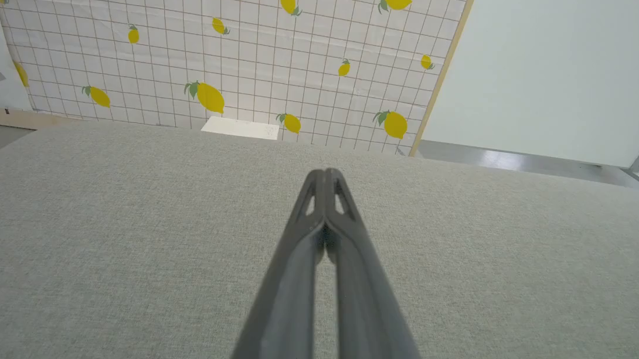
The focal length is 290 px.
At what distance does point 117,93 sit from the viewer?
84.4 centimetres

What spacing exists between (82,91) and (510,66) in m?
1.445

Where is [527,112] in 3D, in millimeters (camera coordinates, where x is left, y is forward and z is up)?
(-825, 1116, 267)

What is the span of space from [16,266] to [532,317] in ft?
1.296

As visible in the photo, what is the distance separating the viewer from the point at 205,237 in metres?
0.245

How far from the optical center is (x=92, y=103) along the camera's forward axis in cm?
86.1

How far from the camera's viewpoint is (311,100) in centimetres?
87.7

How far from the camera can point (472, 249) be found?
0.933ft

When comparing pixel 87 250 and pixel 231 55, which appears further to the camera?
pixel 231 55

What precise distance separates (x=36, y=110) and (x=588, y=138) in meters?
2.112

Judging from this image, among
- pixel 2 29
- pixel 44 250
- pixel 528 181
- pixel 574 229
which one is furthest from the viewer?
pixel 2 29

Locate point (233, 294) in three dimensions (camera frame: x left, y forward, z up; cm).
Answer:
(6.2, 20.9, -8.3)

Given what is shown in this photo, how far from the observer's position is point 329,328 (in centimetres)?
20.1

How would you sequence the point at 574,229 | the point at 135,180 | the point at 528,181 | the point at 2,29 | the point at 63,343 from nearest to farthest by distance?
1. the point at 63,343
2. the point at 135,180
3. the point at 574,229
4. the point at 528,181
5. the point at 2,29

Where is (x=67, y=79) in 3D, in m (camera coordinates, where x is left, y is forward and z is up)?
(0.773, 0.812, 0.303)

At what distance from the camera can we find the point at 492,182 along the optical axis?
415 mm

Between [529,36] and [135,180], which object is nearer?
[135,180]

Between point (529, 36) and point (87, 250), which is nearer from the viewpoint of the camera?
point (87, 250)

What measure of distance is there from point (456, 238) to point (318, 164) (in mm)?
179

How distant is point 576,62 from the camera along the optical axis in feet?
3.283

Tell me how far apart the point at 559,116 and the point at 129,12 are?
1.548 m

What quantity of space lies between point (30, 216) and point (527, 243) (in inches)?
18.79

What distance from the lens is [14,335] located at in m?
0.164
